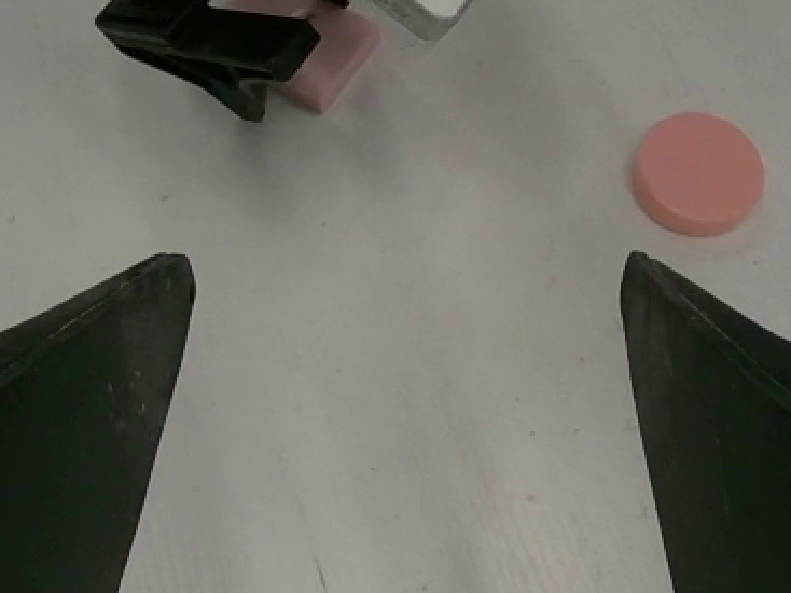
[INFO] approach-axis distance from the gripper tips to the round pink disc located at [701, 171]: 0.15 m.
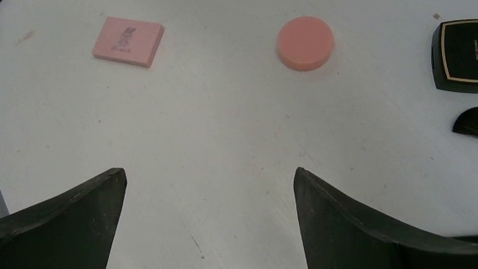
[INFO] approach-axis distance from the gripper tips to the black brush located at [472, 122]: 0.11 m.
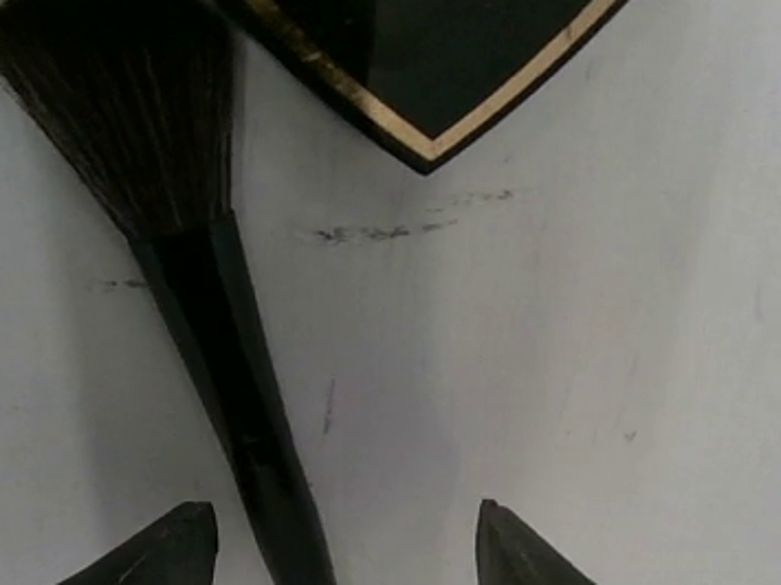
[INFO] approach-axis distance from the gripper tips to the small black brush located at [117, 60]: 0.02 m.
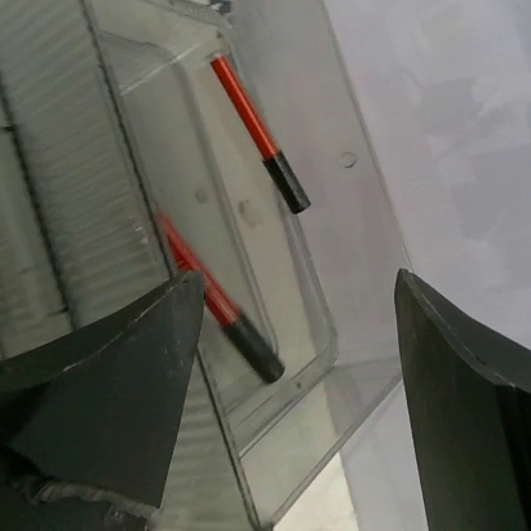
[INFO] approach-axis distance from the gripper tips to the slim red-and-black stick located at [295, 195]: 0.13 m.
